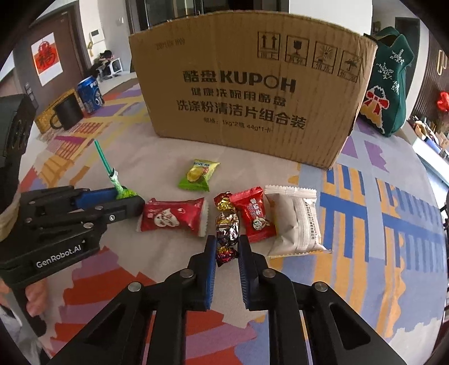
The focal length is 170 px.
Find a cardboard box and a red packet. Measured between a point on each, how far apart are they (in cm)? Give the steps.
Cardboard box: pixel (276, 84), depth ≈ 11.7 cm
Red packet: pixel (248, 202), depth ≈ 13.3 cm
Offset in the image plane ≈ 9.8 cm
Depth offset = 13.3 - 11.7 = 1.6 cm
Total distance = sqrt(offset in the image plane^2 + depth offset^2) = sqrt(9.8^2 + 1.6^2) = 9.9 cm
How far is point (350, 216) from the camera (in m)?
0.14
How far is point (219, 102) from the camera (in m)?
0.15
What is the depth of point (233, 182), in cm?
17.0
